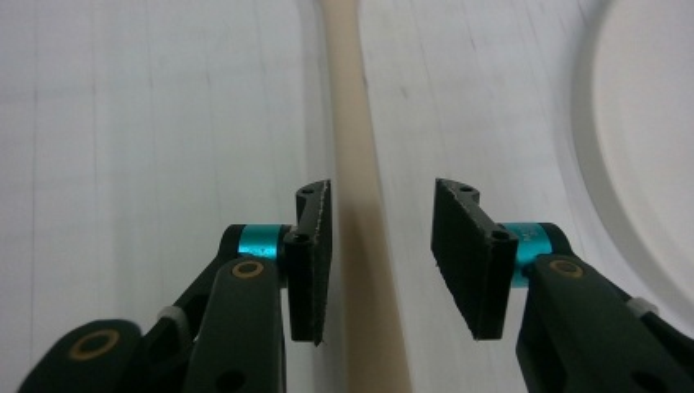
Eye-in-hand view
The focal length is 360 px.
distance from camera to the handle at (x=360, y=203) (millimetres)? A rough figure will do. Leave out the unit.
140

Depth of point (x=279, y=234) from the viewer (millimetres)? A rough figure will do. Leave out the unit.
77

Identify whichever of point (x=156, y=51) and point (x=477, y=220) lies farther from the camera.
point (x=156, y=51)

